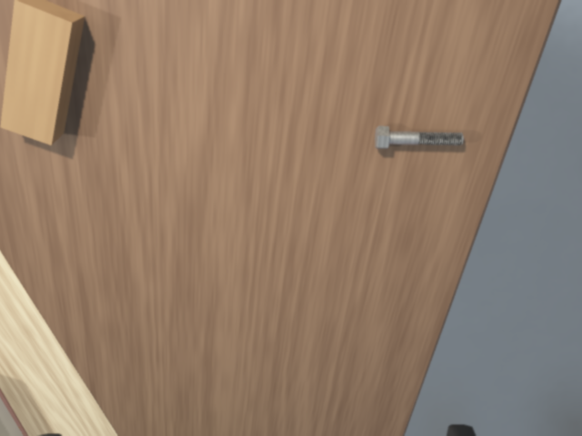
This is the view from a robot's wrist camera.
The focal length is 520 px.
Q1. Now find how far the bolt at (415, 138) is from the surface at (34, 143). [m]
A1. 0.143 meters.

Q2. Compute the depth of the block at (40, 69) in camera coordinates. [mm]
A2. 174 millimeters.

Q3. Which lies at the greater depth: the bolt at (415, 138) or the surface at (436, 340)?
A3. The surface at (436, 340).

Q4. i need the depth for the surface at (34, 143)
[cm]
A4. 20.0 centimeters.

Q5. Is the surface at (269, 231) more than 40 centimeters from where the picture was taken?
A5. No.

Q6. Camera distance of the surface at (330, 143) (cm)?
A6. 19.6 centimeters.

